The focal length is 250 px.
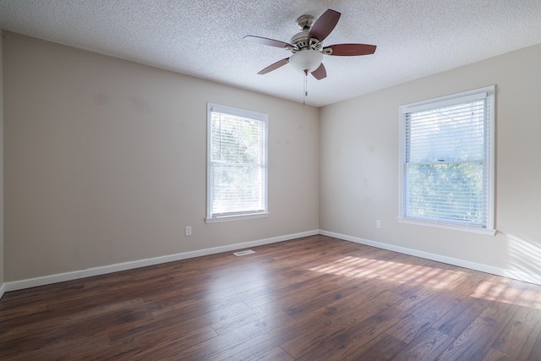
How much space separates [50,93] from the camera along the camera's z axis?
2723 millimetres

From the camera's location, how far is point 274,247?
425 centimetres

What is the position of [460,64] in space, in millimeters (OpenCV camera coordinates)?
(2449, -1495, 3268)

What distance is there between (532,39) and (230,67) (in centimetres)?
336

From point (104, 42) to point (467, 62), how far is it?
170 inches

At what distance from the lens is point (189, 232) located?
365 centimetres

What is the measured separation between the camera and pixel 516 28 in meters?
2.48

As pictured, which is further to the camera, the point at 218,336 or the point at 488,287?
the point at 488,287

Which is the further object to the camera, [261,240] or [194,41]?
[261,240]

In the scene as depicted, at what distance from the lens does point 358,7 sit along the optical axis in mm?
2189

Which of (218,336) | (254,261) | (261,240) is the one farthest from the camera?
(261,240)

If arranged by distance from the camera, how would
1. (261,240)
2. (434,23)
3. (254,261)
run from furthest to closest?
1. (261,240)
2. (254,261)
3. (434,23)

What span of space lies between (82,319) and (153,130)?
2.20 metres

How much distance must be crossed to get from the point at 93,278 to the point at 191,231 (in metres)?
1.23

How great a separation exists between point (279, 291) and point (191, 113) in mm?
2659

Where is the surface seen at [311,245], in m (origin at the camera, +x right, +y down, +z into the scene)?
(0.71, 1.12, 4.37)

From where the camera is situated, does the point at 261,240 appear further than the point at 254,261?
Yes

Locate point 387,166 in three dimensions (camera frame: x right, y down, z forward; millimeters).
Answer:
(1906, -220, 4121)

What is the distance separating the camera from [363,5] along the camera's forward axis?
7.12 feet

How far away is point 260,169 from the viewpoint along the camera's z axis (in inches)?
174

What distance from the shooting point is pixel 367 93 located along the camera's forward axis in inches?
172

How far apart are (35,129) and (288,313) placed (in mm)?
3136

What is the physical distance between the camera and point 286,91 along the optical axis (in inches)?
169
